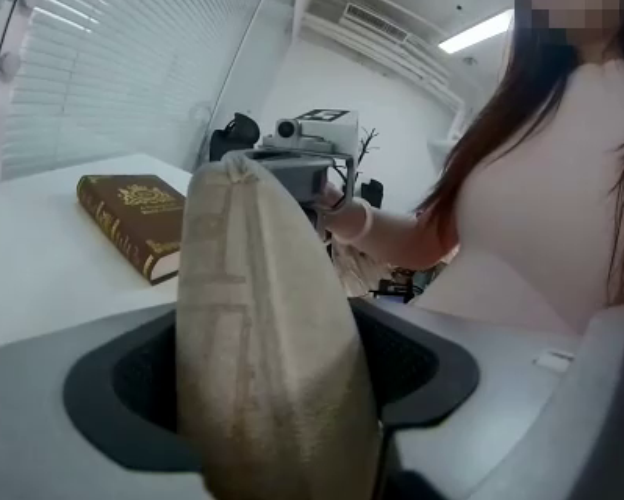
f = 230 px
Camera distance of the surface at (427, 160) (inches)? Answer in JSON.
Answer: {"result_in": 167.5}
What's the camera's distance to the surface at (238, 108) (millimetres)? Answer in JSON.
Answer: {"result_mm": 1536}
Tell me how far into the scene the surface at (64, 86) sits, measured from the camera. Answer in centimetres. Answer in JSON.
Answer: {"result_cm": 22.4}
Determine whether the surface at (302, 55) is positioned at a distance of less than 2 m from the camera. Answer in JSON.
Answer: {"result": false}
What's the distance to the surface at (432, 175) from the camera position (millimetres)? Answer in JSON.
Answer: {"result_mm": 4421}
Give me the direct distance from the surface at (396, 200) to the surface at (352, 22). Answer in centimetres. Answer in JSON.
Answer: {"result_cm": 314.8}
